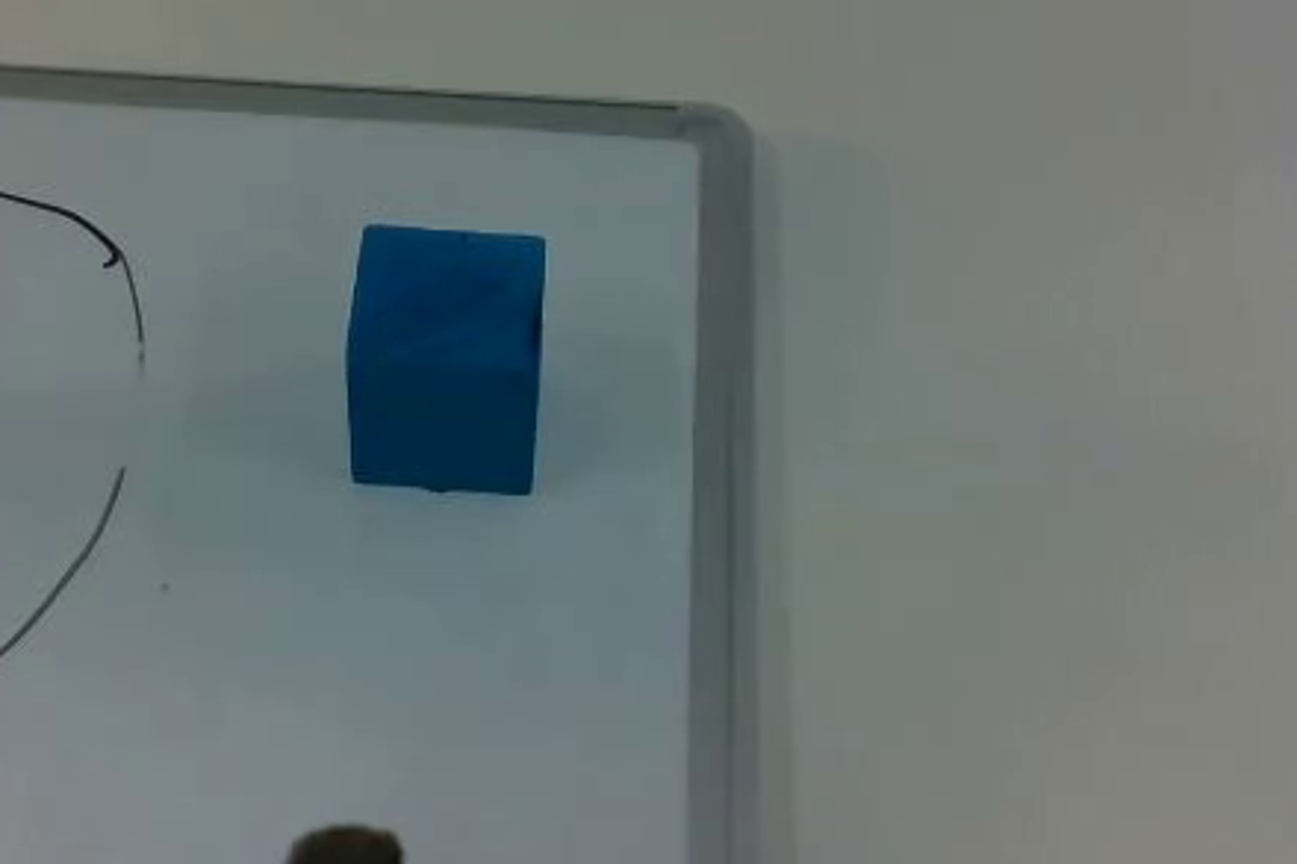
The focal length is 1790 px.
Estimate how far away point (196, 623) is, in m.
0.449
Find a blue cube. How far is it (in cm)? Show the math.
Location: (452, 302)
Edge pixels: (436, 490), (451, 231)
Apparent size = √((451 − 436)² + (490 − 231)²) = 259 px
Actual size ≈ 6.8 cm
Distance from the camera = focal length × actual size / apparent size = 1790 × 6.8 / 259 = 47.0 cm
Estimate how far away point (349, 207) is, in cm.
55.3
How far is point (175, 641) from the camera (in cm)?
44.6
